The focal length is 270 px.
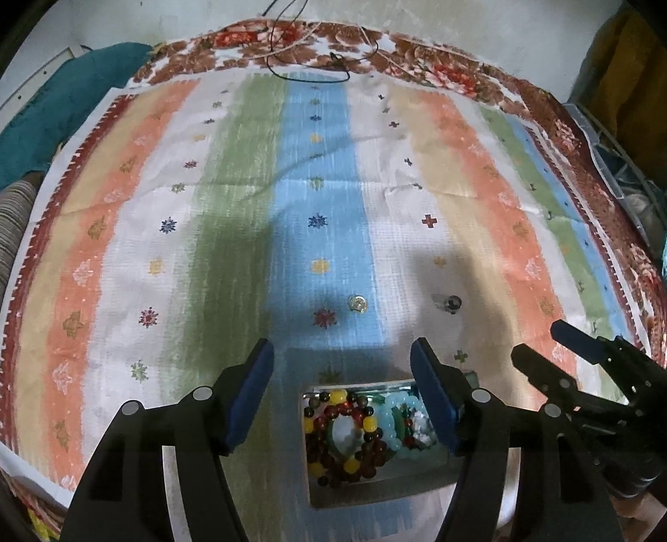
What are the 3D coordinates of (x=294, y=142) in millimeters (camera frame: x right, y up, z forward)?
(-60, 195, 368)

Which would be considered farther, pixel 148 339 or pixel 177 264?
pixel 177 264

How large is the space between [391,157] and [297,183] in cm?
15.5

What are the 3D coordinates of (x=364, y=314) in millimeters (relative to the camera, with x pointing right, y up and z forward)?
(31, -44, 263)

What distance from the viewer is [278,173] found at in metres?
0.336

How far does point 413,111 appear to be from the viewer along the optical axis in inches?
18.52

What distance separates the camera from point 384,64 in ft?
1.854

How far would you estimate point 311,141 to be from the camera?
375mm

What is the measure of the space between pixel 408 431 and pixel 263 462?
0.133 metres

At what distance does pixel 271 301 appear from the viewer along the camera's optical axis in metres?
0.254

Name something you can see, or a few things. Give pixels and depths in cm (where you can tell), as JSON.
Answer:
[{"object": "teal pillow", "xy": [48, 123]}, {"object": "small metal tin", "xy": [380, 489]}, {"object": "pale blue bead bracelet", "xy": [402, 420]}, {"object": "striped cloth", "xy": [251, 209], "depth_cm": 30.3}, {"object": "striped bolster", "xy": [10, 235]}]

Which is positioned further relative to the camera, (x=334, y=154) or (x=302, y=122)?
(x=302, y=122)

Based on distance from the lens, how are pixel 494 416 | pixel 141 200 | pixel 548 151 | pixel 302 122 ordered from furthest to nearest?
1. pixel 548 151
2. pixel 302 122
3. pixel 141 200
4. pixel 494 416

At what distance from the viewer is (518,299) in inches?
11.72

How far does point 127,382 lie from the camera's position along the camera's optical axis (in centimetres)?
18.5

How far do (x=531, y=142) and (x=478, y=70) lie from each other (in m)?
0.344

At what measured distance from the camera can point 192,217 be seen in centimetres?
28.5

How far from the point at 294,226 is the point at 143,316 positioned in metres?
0.198
